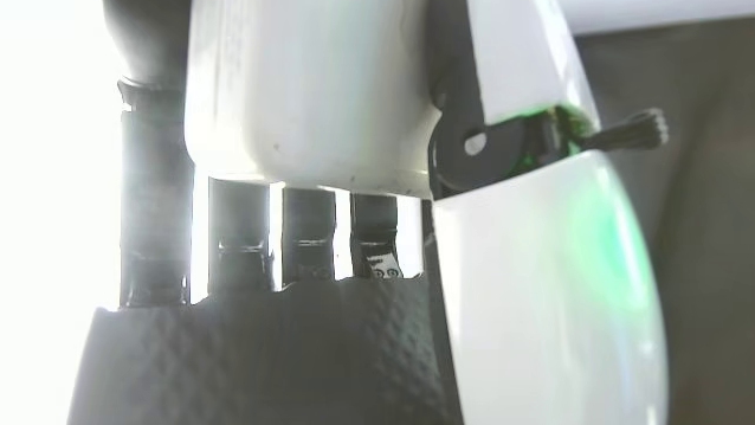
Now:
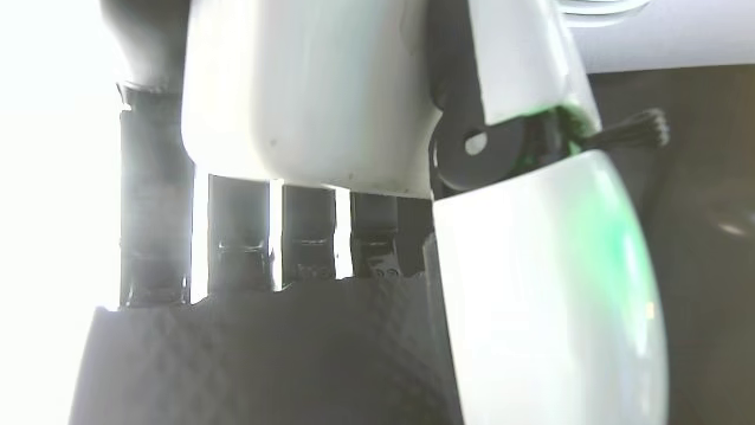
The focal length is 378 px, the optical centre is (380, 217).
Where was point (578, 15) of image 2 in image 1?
out of view
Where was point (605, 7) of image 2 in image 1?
out of view
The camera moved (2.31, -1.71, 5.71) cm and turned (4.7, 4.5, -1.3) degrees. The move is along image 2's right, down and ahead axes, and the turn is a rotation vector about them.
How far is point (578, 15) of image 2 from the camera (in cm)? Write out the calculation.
In image 1: out of view, so can't triangulate
Depth by eye ≈ 23.6 cm
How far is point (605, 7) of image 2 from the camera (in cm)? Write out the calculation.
In image 1: out of view, so can't triangulate
Depth by eye ≈ 22.9 cm
